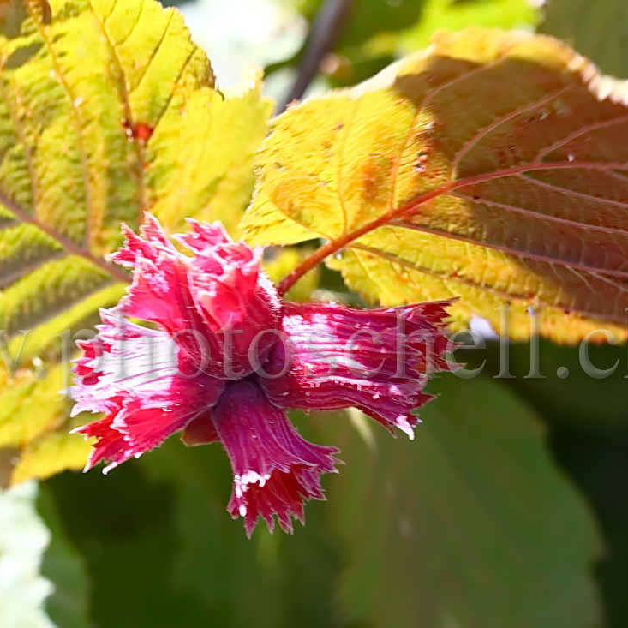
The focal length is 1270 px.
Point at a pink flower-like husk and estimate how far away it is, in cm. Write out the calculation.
Position in the image: (245, 367)
Endpoints: (80, 347), (428, 395)
Span in the image = sqrt((428 - 80)^2 + (395 - 347)^2) = 351 px
Physical span ≈ 6.5 cm
Distance = focal length * physical span / span in the image = 1270 * 6.5 / 351 = 23.5 cm
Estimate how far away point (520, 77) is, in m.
0.208
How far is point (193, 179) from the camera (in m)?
0.272
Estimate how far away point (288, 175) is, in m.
0.239
